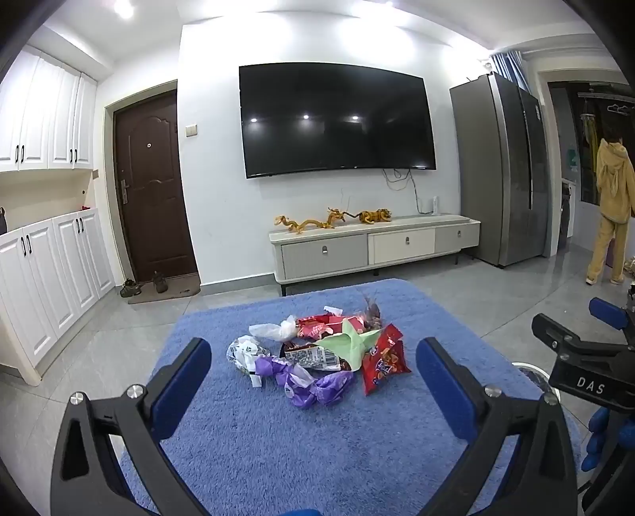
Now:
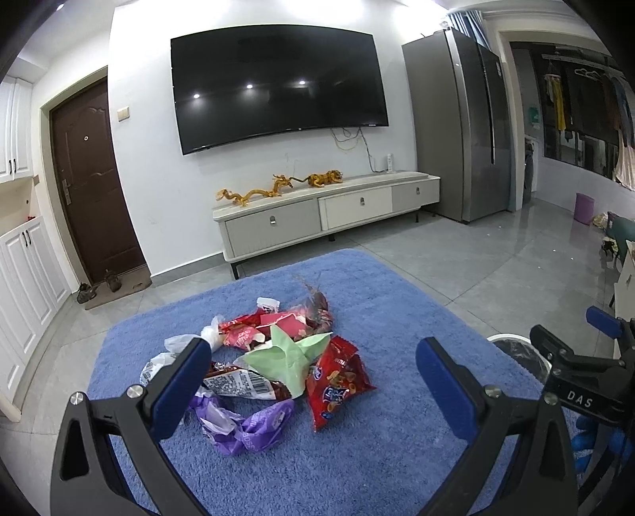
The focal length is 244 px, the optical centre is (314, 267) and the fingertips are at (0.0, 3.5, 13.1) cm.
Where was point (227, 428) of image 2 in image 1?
[307, 382]
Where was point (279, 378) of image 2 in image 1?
[343, 357]
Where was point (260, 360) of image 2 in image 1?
[329, 345]
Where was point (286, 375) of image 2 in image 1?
[350, 354]
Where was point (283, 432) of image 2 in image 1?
[342, 394]
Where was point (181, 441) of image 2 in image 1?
[256, 400]
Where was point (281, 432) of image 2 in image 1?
[342, 393]
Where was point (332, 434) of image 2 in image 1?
[377, 398]
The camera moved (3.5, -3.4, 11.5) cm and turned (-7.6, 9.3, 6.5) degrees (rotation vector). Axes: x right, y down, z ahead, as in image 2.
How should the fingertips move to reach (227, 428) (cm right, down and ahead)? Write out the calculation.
Match in image 1: (307, 382)
Lens distortion: too large to triangulate
Depth ≈ 16.1 cm
Right of the camera ≈ -7.2 cm
Down from the camera ≈ 13.4 cm
Offset = (right, down, depth) - fingertips = (-7.2, 13.4, 16.1) - (0.0, 3.5, 13.1) = (-7.2, 9.9, 3.0) cm
Between the fingers? no
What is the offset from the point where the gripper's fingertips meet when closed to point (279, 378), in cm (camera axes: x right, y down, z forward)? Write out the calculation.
Match in image 1: (343, 357)
Lens distortion: small
Without the rotation = (343, 357) rotated by (7.6, -9.3, -6.5) degrees = (311, 320)
Parallax in y = 320 - 378 = -58 px
Pixels from centre = 320 - 267 = 53 px
Depth = (focal length * move down - pixels from centre * move ahead) / parallax = (244 * (-3.4) - 53 * 11.5) / (-58) = (-829.6 - 609.5) / (-58) = -1439.1 / (-58) = 24.8 cm
Right of the camera ≈ -3.8 cm
Down from the camera ≈ 12.2 cm
Offset = (right, down, depth) - fingertips = (-3.8, 12.2, 24.8) - (0.0, 3.5, 13.1) = (-3.8, 8.7, 11.7) cm
Between the fingers? no
